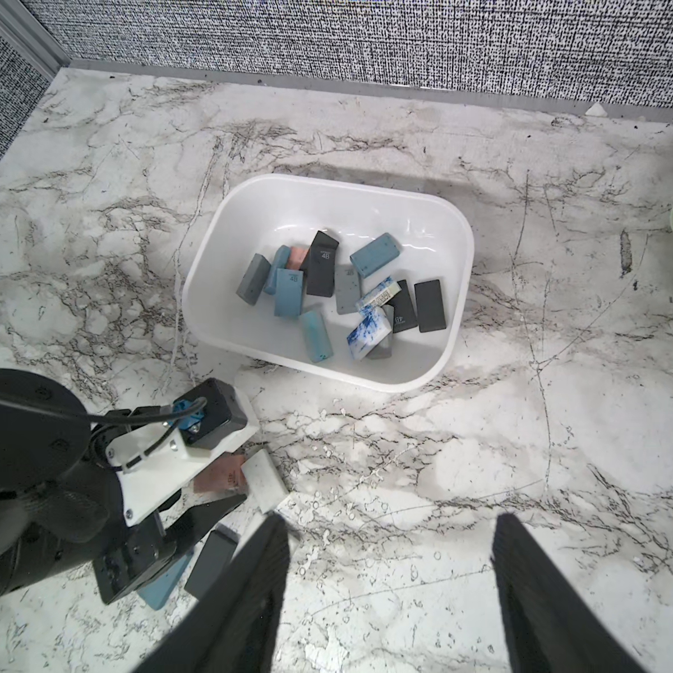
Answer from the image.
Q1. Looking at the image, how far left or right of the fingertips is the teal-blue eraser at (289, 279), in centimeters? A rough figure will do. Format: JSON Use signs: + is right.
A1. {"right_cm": -10}

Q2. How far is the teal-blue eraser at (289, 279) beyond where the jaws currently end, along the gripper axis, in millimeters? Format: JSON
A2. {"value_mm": 288}

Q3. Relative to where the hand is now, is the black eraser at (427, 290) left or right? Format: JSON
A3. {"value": "right"}

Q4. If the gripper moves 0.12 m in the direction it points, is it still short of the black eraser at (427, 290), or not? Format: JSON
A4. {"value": true}

